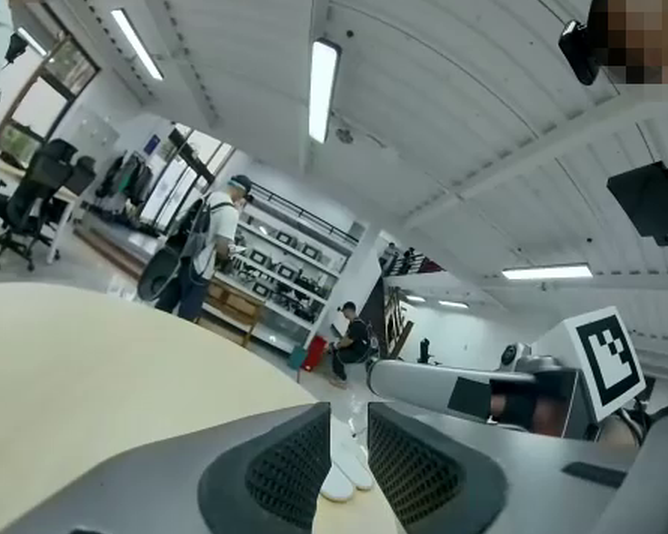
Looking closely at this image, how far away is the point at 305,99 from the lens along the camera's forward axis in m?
2.296

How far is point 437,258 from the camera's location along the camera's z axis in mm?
4038

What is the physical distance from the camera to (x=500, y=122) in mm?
1399

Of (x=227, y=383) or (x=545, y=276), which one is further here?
(x=545, y=276)

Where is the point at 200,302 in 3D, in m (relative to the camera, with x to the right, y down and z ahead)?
(-1.197, 0.294, 1.869)

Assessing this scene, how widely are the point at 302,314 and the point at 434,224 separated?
252.4 cm

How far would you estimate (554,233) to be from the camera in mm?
1947

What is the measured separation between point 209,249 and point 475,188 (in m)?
2.527

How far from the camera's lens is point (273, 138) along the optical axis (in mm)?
3481

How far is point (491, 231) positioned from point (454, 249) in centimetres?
114.5

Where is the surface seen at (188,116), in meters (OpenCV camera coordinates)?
(-2.672, -2.815, 3.467)

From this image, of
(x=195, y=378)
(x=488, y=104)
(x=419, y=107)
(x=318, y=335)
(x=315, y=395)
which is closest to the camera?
(x=195, y=378)

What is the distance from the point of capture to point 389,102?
6.186ft

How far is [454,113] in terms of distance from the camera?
160.7 cm

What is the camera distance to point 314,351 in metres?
3.021

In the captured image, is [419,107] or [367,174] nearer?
[419,107]

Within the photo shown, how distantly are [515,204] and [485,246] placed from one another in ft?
3.986

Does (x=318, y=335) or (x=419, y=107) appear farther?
(x=318, y=335)

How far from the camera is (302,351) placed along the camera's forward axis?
286.4cm

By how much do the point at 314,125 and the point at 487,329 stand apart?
17.669ft

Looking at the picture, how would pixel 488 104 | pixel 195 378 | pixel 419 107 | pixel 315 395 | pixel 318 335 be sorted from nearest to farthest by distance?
1. pixel 195 378
2. pixel 488 104
3. pixel 419 107
4. pixel 315 395
5. pixel 318 335

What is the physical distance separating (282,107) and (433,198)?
230.0 centimetres

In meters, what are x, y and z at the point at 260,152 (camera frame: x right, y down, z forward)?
(-1.300, -2.039, 3.780)
